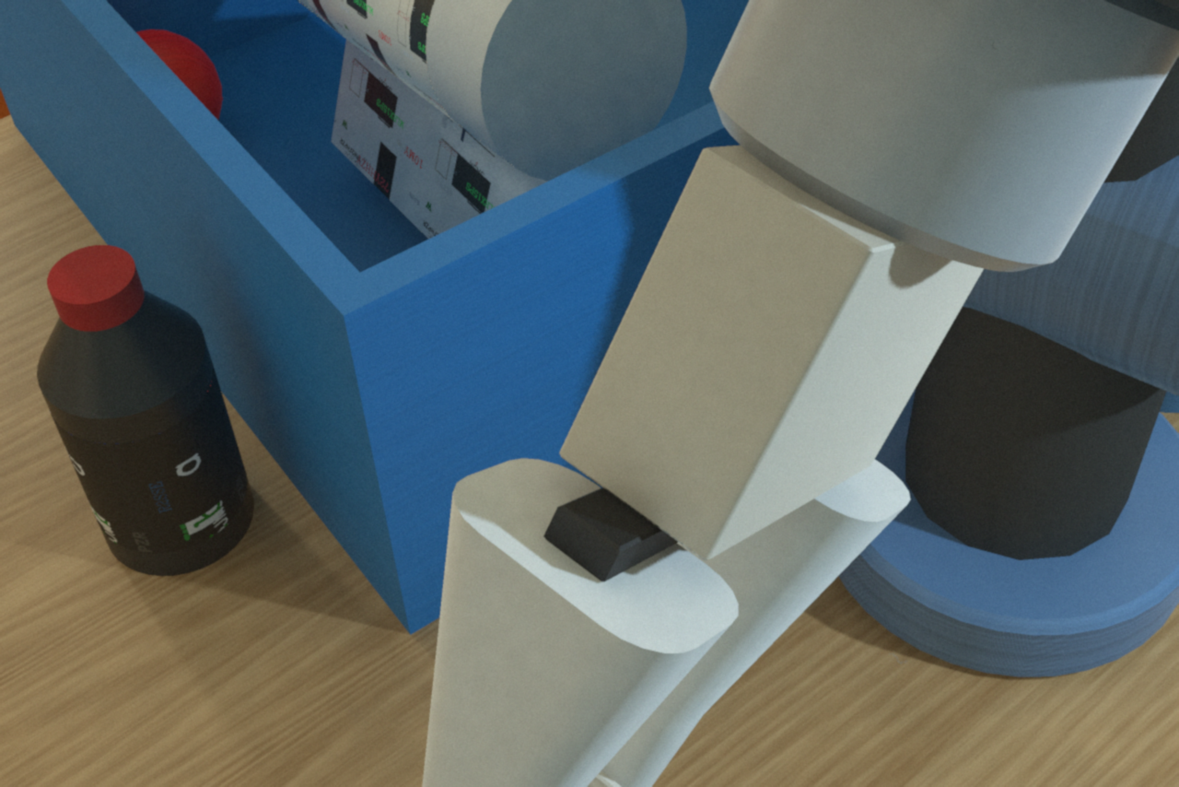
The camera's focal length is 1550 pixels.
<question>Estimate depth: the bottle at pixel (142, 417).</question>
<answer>0.547 meters</answer>
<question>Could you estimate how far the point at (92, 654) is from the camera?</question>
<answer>0.588 meters</answer>
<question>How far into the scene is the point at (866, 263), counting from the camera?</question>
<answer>0.192 meters</answer>
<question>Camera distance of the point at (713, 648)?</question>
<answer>0.274 meters</answer>
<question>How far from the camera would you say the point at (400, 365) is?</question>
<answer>0.493 meters</answer>
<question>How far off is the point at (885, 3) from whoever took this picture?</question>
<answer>0.190 meters</answer>
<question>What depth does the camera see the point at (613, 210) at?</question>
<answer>0.511 meters</answer>
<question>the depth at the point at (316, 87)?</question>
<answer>0.824 meters</answer>
